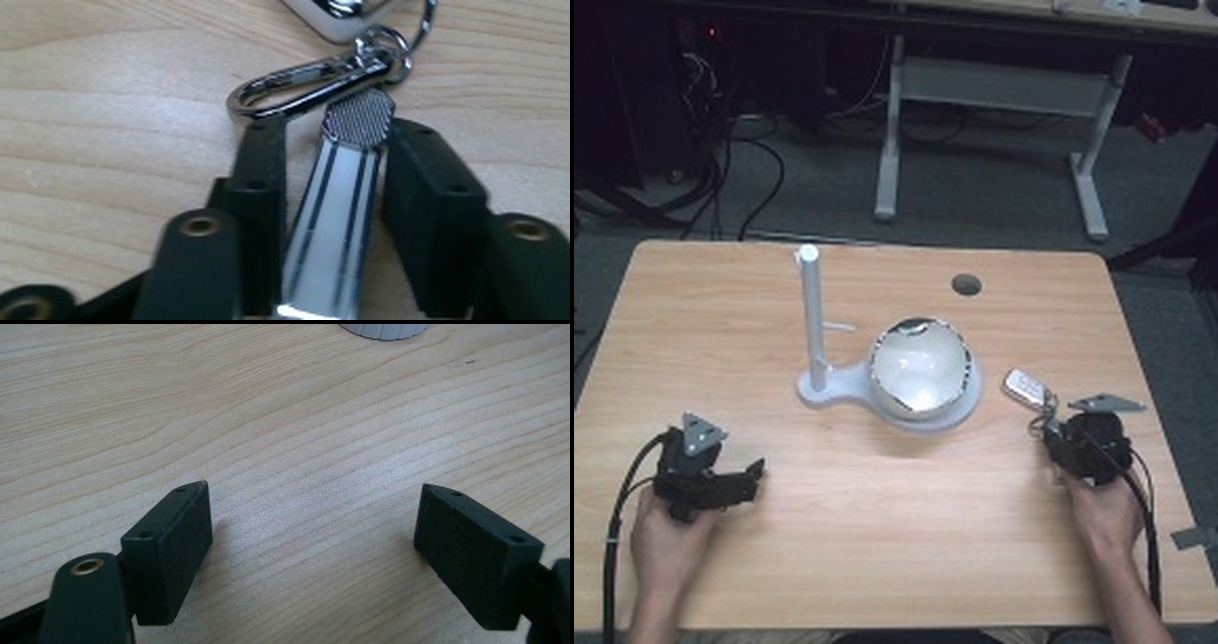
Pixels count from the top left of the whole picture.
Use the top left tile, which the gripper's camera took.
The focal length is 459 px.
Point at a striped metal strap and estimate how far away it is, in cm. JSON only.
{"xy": [329, 213], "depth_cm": 8.5}
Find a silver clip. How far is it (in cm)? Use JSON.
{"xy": [297, 87], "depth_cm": 12.4}
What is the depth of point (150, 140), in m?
0.117
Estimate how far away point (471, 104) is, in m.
0.125
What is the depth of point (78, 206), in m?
0.109
